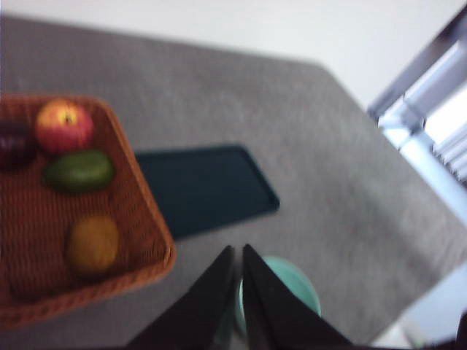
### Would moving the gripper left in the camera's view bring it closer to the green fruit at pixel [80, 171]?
Yes

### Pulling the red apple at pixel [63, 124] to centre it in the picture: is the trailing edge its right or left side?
Left

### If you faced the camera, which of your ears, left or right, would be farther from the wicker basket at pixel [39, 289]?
Left

